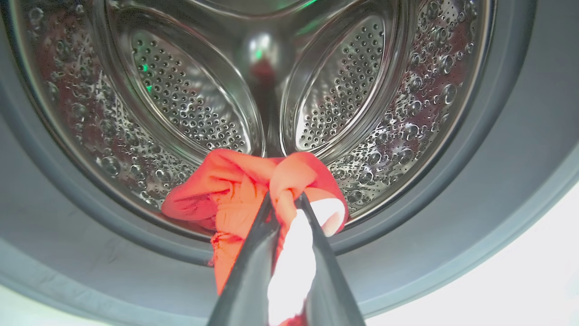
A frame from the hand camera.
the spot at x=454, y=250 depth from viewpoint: 0.134 metres
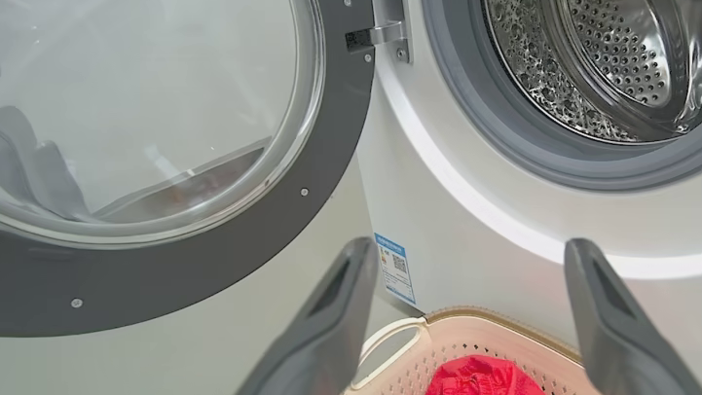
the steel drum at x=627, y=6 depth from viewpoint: 0.645 metres
